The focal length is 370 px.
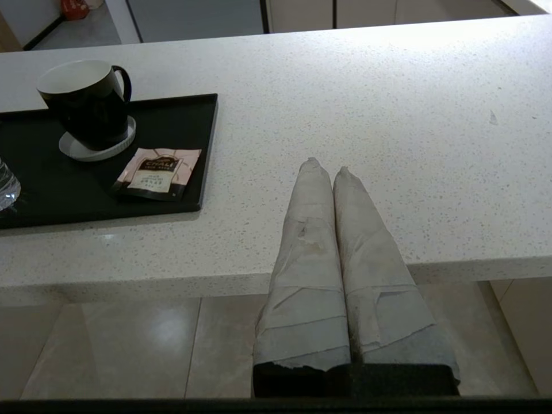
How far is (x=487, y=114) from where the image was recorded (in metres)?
0.508

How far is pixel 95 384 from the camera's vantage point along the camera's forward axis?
1.127 metres

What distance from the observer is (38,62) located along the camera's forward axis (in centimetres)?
75.2

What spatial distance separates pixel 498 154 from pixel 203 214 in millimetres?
369

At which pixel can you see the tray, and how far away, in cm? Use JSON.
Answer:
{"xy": [44, 184], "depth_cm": 48.5}

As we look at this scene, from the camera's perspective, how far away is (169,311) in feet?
4.088

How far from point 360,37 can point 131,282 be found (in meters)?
0.614

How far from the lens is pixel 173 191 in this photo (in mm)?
446

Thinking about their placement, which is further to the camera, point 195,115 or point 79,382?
point 79,382

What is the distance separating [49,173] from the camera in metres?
0.499

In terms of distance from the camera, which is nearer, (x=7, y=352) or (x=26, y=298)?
(x=26, y=298)

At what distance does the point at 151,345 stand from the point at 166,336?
0.050 m

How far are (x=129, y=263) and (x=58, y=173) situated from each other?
196mm

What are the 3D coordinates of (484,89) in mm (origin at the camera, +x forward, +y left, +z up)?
(552, -323, 181)

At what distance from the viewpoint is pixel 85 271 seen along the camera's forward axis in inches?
15.34

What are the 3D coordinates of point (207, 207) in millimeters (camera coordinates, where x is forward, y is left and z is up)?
(435, 78, 0)

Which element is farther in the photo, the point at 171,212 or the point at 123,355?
the point at 123,355

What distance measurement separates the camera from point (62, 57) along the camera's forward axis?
2.479 feet
